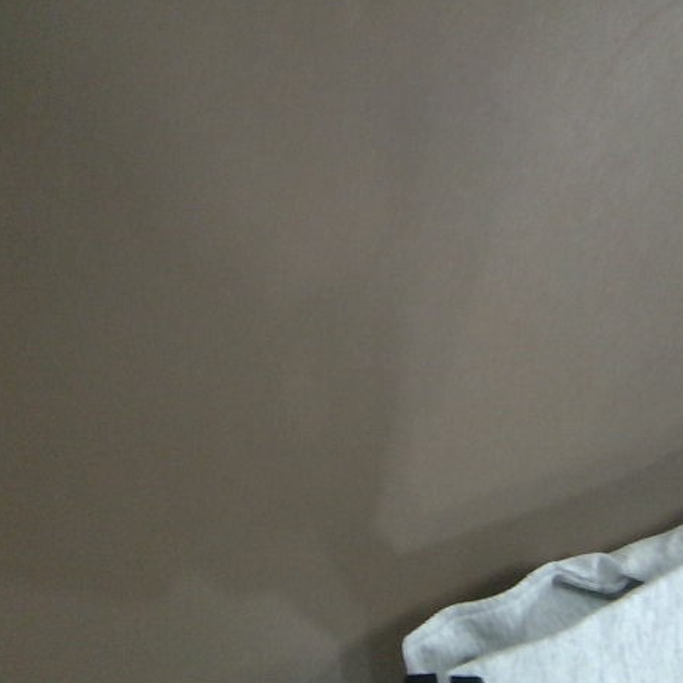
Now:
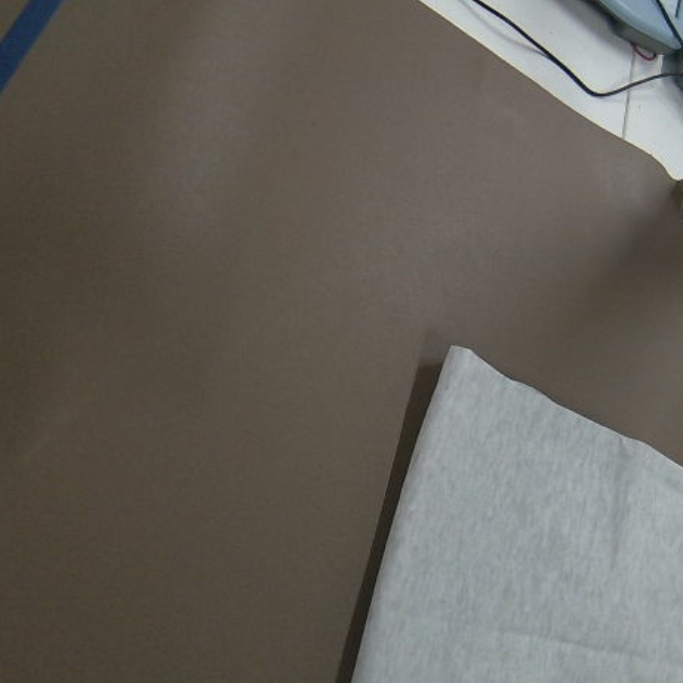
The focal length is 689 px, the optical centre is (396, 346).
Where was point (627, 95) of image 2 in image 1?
out of view
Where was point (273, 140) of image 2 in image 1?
out of view
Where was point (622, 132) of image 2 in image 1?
out of view
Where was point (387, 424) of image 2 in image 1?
out of view
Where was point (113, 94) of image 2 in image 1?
out of view
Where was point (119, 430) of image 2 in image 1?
out of view
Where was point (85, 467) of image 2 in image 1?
out of view
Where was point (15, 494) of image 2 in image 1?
out of view
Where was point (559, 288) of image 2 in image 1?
out of view
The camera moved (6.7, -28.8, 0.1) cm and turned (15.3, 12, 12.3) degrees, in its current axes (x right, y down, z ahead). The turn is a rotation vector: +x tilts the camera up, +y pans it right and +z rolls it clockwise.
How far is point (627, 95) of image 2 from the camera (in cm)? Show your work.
Match in image 1: out of view, so can't triangulate
Depth by eye ≈ 65.5 cm
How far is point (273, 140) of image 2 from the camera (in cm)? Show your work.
Match in image 1: out of view, so can't triangulate
Depth by eye ≈ 32.3 cm
